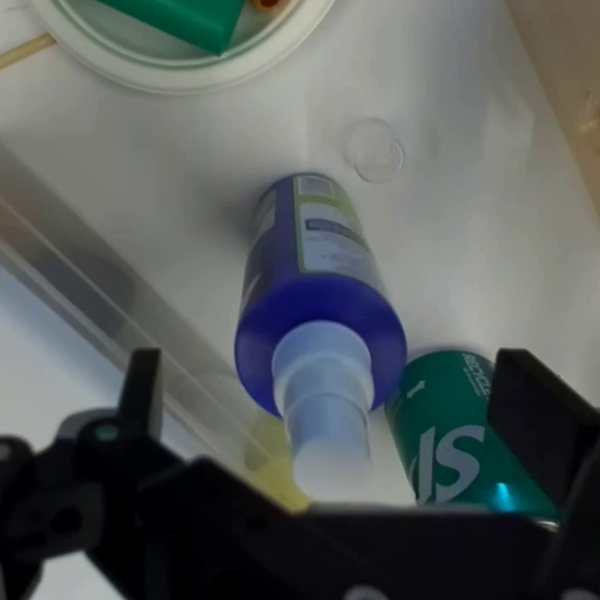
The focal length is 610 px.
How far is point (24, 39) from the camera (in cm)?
28.8
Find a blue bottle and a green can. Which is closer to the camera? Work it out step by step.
Blue bottle: pixel (322, 334), depth ≈ 16.5 cm
Green can: pixel (462, 467), depth ≈ 24.7 cm
Compare the depths: 16.5 < 24.7
Closer: blue bottle
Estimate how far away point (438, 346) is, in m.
0.334
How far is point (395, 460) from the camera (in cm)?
36.2
